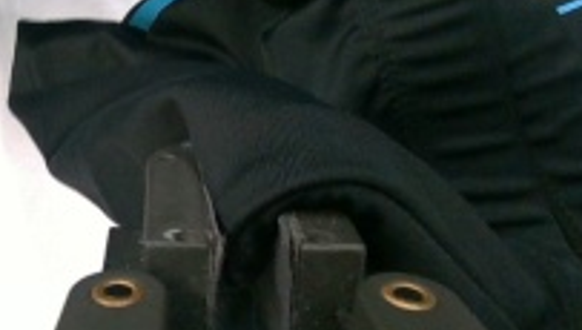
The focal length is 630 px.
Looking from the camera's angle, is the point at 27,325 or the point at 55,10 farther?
the point at 55,10

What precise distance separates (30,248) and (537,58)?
0.543ft

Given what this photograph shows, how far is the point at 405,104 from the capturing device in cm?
15.2

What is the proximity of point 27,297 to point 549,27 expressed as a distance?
0.552 feet

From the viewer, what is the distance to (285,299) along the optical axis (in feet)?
0.255

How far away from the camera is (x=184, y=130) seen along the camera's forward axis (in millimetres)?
104

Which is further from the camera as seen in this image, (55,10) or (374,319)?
(55,10)

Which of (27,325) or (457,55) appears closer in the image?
(457,55)

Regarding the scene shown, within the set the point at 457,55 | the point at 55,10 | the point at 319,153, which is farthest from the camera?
the point at 55,10

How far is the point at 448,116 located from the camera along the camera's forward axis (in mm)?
151

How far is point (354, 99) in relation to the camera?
168 millimetres

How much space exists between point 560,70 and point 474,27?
0.75 inches

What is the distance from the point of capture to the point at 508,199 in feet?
0.482

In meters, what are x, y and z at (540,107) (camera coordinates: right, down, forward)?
(0.051, -0.012, 0.144)

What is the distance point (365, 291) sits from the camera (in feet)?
0.236

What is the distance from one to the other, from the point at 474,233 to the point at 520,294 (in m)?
0.011

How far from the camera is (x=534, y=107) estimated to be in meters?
0.144

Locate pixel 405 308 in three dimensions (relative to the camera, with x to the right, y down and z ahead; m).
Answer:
(0.011, 0.015, 0.070)

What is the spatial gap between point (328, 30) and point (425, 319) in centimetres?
11.7

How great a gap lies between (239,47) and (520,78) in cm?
7.8

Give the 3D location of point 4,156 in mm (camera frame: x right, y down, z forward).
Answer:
(-114, -3, 232)

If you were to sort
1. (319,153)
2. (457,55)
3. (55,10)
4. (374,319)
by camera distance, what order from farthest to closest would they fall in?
1. (55,10)
2. (457,55)
3. (319,153)
4. (374,319)

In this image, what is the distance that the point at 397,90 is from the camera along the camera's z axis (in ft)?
0.494
